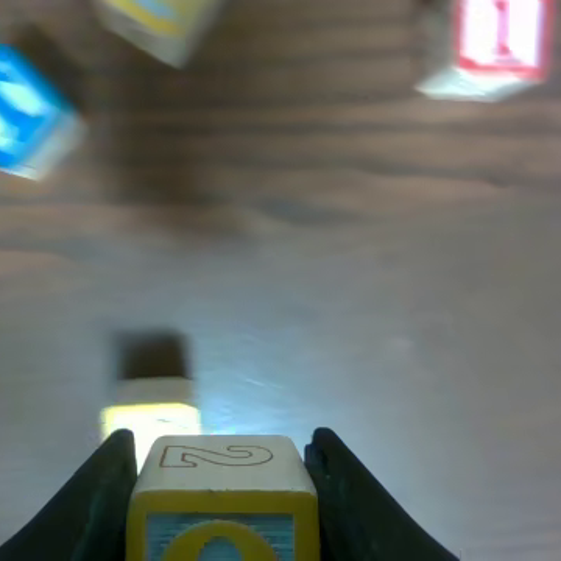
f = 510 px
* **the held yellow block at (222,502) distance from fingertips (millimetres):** 24
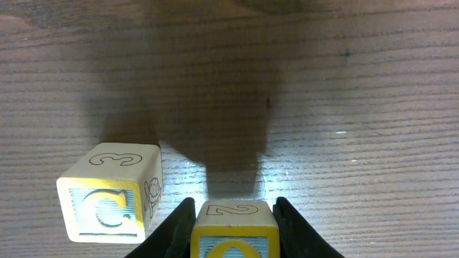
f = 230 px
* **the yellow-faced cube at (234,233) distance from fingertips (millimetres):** 23
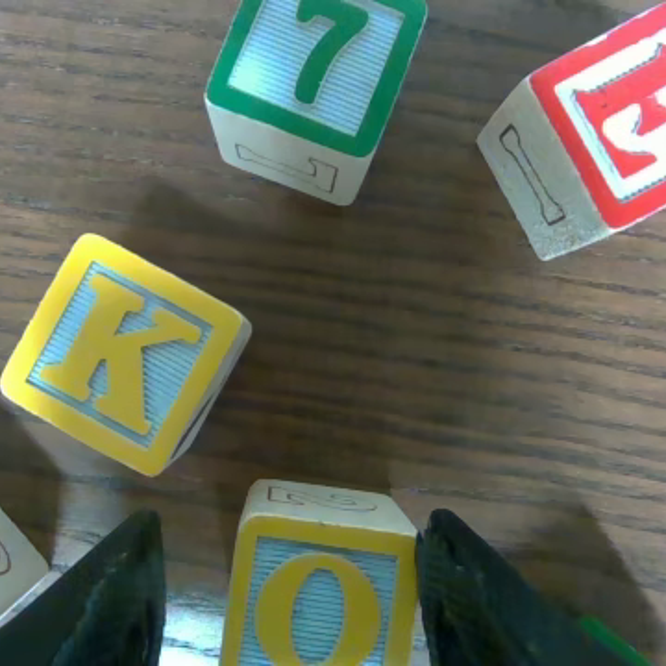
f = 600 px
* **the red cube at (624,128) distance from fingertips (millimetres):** 88
